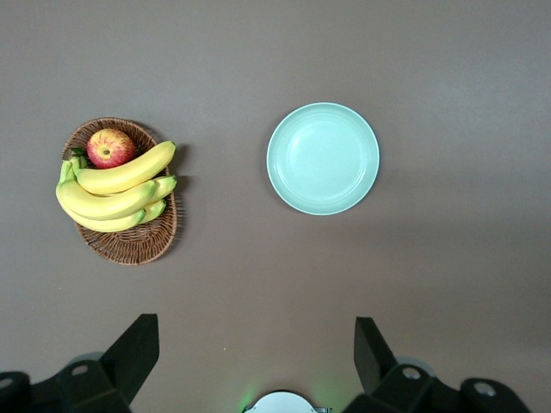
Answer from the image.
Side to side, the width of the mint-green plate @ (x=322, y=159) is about 19.8 cm.
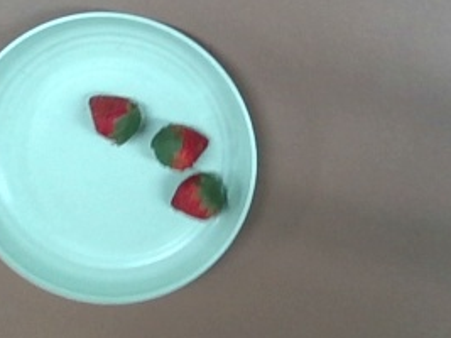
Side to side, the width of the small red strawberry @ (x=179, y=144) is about 3.1 cm.
